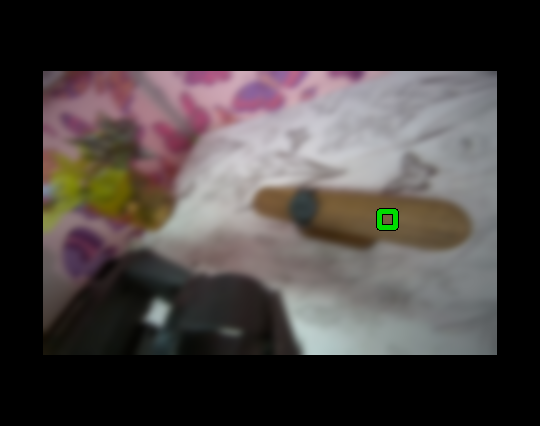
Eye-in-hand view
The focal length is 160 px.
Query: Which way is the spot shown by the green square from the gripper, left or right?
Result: right
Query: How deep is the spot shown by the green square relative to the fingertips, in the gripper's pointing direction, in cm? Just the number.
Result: 9.4
